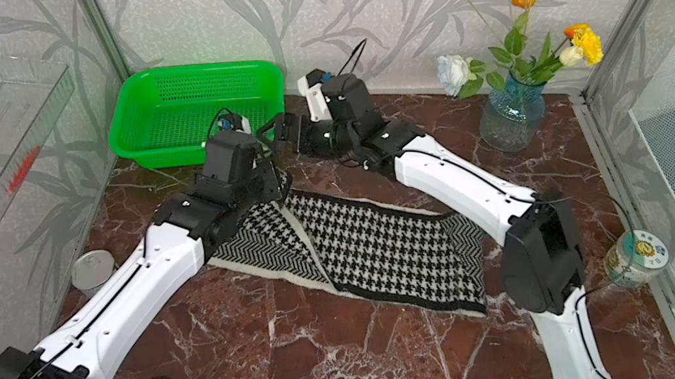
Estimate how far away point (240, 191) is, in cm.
66.9
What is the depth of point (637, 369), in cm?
81.6
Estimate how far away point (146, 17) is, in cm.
109.8
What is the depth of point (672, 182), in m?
0.806
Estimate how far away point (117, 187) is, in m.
1.059
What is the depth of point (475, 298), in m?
0.856
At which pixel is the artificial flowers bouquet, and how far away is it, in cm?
(518, 53), 94.1 cm
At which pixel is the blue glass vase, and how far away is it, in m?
(511, 116), 1.035 m
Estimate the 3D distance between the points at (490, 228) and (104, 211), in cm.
81.3
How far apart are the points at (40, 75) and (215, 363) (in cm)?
61.7
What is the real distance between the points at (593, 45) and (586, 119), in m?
0.368
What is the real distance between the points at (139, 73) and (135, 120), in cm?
11.9
